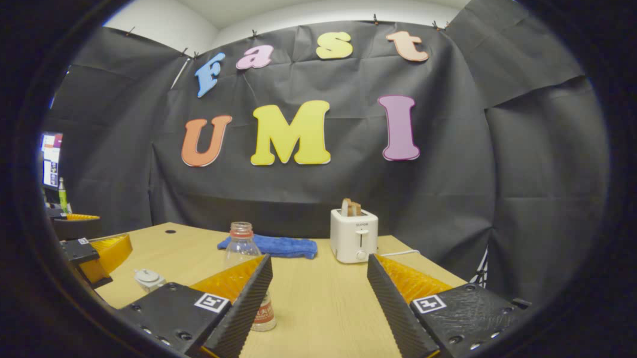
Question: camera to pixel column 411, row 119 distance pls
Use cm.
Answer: I'd say 64.5 centimeters.

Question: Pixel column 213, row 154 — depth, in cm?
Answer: 80.8 centimeters, roughly.

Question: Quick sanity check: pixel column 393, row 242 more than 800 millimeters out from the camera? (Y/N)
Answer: N

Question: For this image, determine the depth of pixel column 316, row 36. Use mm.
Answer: Approximately 832 millimeters.

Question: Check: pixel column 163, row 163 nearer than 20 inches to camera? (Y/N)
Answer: N

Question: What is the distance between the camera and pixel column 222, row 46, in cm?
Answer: It's 96.2 centimeters away.

